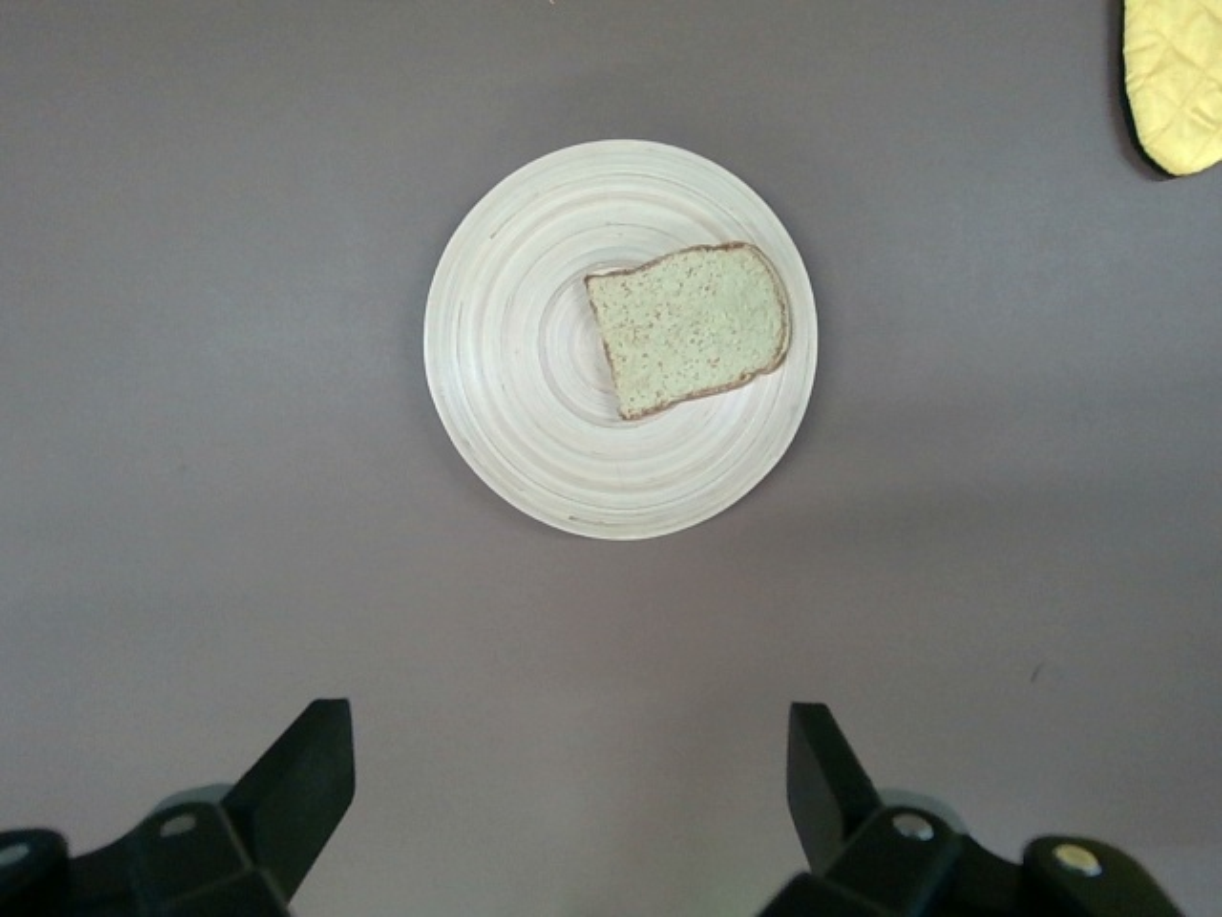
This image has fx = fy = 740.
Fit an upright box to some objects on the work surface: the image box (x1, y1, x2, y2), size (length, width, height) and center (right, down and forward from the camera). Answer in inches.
- round white plate: [424, 139, 817, 539]; [11.7, 11.5, 1.7]; [0.3, -3.4, 23.2] in

